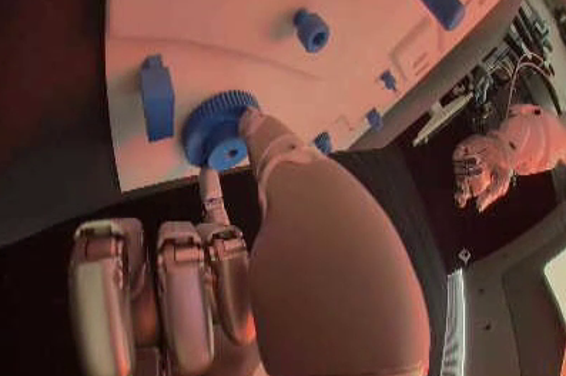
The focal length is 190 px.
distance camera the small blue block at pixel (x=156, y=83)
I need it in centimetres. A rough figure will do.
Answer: Around 6 cm.
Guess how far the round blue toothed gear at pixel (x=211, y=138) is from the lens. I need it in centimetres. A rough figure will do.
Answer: Around 12 cm.
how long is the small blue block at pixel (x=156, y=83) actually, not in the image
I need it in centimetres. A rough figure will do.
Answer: Around 3 cm.
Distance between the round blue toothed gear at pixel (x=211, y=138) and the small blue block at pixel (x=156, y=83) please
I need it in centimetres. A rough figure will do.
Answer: Around 6 cm.
